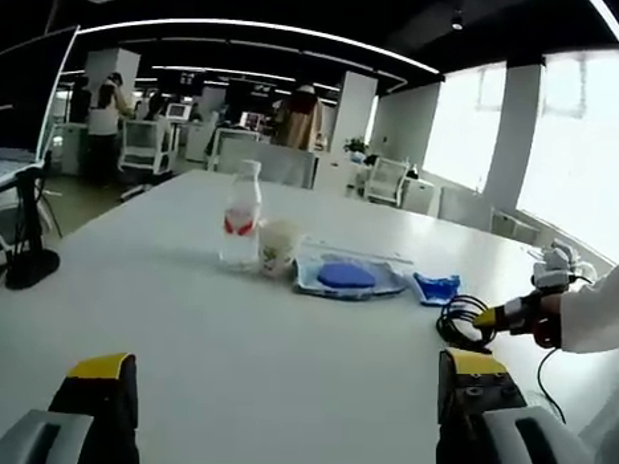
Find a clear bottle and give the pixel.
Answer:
(240,216)

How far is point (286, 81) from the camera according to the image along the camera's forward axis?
5.265m

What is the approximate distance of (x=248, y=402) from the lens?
222 mm

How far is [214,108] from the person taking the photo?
11.345 feet

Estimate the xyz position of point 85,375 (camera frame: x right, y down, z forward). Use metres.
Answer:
(-0.075, 0.050, 0.063)

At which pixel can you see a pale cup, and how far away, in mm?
(279, 247), 429 mm

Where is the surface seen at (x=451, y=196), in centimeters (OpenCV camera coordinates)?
(86.1, -21.1, 153.4)

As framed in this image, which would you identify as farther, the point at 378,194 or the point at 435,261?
the point at 378,194

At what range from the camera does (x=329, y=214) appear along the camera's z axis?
90.4 centimetres

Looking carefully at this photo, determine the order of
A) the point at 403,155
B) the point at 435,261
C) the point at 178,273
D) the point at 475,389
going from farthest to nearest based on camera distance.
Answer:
the point at 403,155, the point at 435,261, the point at 178,273, the point at 475,389

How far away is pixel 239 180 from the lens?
410mm

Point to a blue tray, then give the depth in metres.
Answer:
(349,276), 0.487 metres

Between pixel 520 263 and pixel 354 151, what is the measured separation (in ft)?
10.467

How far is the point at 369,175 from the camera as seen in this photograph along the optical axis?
11.388 feet

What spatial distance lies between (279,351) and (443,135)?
14.943ft

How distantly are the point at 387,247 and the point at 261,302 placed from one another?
44.2cm

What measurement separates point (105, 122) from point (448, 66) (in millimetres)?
5109

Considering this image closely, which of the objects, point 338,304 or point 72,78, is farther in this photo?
point 72,78

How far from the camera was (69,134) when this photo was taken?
2.765 m

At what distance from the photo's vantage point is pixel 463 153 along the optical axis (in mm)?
3403
